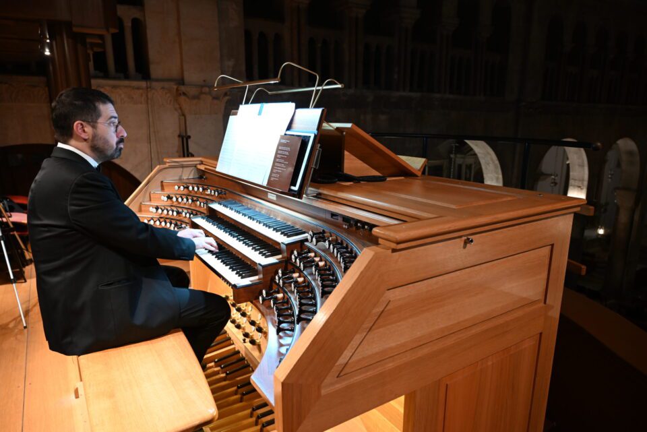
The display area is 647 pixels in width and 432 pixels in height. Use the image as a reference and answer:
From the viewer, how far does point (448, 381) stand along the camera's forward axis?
1.65 metres

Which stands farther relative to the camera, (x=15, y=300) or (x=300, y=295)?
(x=15, y=300)

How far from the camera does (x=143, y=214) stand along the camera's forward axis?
3.45 meters

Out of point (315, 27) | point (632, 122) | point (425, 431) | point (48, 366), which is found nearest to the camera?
point (425, 431)

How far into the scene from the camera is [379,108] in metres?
7.92

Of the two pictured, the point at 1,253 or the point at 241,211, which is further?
the point at 1,253

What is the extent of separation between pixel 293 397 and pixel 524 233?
42.3 inches

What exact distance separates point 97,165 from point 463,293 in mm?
1583

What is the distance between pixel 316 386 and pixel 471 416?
2.80 ft

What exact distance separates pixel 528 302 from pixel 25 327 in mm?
3049

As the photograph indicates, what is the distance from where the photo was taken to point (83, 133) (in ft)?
5.65

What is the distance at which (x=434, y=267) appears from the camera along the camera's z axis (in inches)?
56.6

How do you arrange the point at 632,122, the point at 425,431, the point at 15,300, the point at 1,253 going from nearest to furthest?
1. the point at 425,431
2. the point at 15,300
3. the point at 1,253
4. the point at 632,122

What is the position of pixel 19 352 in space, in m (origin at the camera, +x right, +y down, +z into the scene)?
(-1.83, 0.82, 2.58)

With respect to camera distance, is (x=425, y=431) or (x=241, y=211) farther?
(x=241, y=211)

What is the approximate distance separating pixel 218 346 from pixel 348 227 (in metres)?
1.41

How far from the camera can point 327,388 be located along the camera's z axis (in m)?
1.32

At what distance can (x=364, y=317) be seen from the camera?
1.31m

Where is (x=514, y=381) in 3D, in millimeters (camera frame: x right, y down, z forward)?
(838, 724, 1879)

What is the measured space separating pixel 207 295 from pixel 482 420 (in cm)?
133

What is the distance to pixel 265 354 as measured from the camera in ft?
5.05

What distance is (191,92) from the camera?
5.69 meters

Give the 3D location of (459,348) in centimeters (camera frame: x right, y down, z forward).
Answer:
(51, 50, 162)
